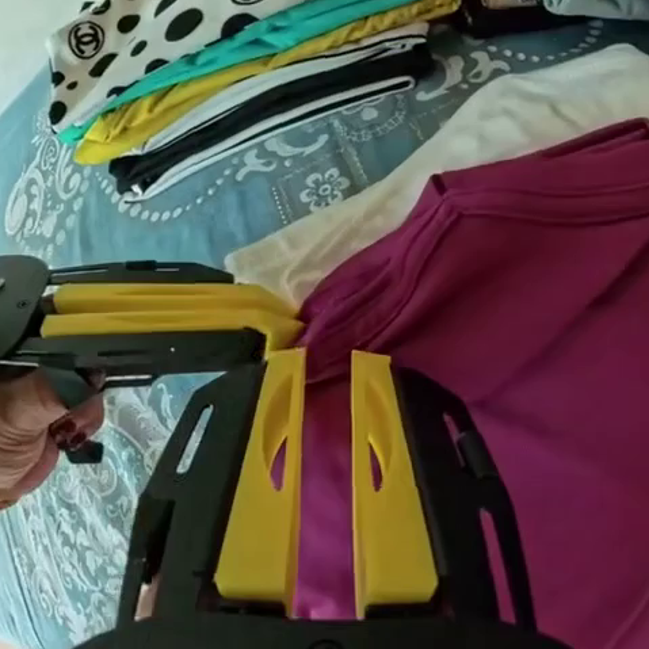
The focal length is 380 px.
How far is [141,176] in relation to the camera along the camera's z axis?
31.1 cm

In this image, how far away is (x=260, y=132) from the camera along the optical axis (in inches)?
11.35

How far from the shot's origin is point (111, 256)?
13.21 inches

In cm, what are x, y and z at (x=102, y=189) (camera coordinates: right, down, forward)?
(-23.9, -15.1, 36.1)

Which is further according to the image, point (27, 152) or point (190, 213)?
point (27, 152)

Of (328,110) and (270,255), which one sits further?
(328,110)

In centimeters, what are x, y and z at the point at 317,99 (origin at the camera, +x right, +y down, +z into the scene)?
(-0.6, -17.4, 26.8)

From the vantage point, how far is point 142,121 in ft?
0.84

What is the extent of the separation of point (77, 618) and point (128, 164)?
477mm

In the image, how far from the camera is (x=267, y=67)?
24.6cm

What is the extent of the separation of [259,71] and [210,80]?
37mm

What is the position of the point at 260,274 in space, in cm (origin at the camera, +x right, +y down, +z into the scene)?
(-3.8, -3.1, 22.8)

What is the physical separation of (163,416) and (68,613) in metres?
0.30

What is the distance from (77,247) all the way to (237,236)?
211mm

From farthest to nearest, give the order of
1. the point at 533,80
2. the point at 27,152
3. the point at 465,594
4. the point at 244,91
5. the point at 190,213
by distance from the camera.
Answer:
the point at 27,152 → the point at 190,213 → the point at 244,91 → the point at 533,80 → the point at 465,594

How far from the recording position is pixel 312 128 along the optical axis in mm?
281

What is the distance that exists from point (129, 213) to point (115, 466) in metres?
0.24

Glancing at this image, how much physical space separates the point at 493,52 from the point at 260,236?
23.7cm

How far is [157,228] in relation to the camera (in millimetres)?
318

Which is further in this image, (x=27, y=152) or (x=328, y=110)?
(x=27, y=152)

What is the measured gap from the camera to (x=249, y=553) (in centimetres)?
6.0

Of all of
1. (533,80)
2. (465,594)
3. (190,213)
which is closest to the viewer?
(465,594)

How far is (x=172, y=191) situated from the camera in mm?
320
